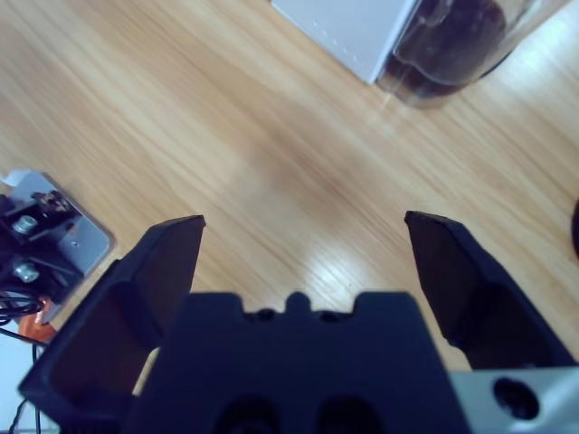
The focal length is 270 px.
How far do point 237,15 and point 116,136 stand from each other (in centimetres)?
16.4

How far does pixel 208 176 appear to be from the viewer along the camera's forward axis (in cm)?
25.6

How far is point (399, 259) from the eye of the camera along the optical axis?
25.6 cm

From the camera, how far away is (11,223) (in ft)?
0.71

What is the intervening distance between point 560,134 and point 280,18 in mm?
294

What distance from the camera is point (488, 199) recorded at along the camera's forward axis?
0.837 ft

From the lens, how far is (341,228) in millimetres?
256

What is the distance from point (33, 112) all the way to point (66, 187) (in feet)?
0.28

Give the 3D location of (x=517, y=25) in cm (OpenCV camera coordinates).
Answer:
(12.4, -11.5, 14.5)

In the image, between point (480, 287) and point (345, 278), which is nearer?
point (480, 287)

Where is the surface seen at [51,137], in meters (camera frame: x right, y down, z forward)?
(-0.239, -0.090, 0.255)

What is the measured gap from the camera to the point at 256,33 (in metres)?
0.26

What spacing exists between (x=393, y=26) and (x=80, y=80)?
286 millimetres

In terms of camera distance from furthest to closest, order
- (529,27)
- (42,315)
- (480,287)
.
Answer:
(42,315)
(529,27)
(480,287)

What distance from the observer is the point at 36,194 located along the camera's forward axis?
215 mm

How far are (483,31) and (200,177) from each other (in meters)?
0.24

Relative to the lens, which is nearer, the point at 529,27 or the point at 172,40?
the point at 529,27

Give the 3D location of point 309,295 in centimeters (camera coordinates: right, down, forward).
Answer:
(1.2, 6.2, 25.6)

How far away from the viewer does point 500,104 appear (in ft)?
0.84

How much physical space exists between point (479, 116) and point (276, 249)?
232mm

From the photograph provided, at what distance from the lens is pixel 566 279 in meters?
0.26

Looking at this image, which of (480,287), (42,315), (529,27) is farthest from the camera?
(42,315)
